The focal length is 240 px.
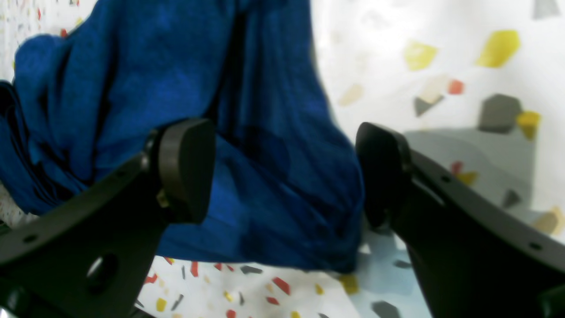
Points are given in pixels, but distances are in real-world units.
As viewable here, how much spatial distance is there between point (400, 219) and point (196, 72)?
103 millimetres

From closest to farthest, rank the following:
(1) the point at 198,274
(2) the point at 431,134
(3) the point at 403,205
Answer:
1. (3) the point at 403,205
2. (2) the point at 431,134
3. (1) the point at 198,274

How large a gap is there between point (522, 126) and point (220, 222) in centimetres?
13.2

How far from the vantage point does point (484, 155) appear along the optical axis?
88 mm

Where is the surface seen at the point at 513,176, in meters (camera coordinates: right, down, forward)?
(0.083, 0.006, 0.086)

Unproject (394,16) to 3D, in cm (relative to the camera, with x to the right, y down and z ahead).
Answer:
(4.2, -5.3, 8.9)

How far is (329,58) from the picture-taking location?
104mm

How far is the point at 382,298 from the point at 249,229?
7.7 cm

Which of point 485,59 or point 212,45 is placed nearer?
point 485,59

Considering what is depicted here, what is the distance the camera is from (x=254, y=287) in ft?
0.544

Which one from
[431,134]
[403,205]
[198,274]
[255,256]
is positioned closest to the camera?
[403,205]

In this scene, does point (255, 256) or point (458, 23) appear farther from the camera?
point (255, 256)

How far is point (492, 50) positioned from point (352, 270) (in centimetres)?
10.6

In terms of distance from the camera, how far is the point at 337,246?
0.342 ft

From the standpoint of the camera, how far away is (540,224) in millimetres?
86

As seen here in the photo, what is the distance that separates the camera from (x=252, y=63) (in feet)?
0.328

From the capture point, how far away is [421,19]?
3.39 inches

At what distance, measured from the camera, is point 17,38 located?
0.231m

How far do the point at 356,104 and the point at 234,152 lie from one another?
5.9 centimetres

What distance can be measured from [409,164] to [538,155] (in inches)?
2.05

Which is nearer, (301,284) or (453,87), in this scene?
(453,87)

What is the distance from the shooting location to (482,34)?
0.261 feet

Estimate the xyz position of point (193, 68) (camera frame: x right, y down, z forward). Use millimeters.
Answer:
(-41, -42, 111)
